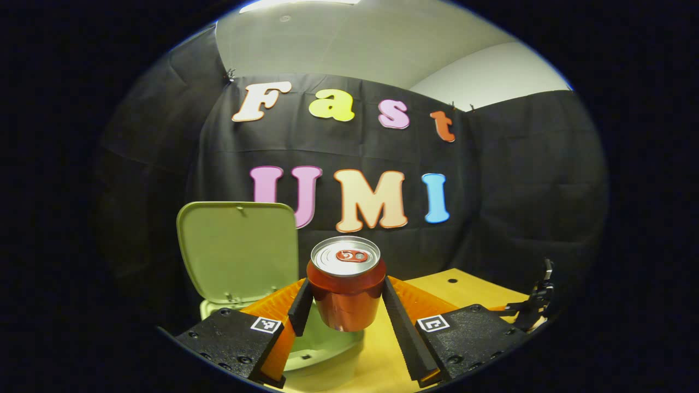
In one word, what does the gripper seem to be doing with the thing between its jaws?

Holding

Going by depth from the camera, is the red pop can at (346, 284) the nearer one relative to the spot at (202, 163)?

Yes

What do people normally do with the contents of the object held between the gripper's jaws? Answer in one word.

Drink

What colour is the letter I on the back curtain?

Bright blue

How far is the spot at (461, 120) from me, looking through this camera? Answer in centimeters. Just the number.

93.4

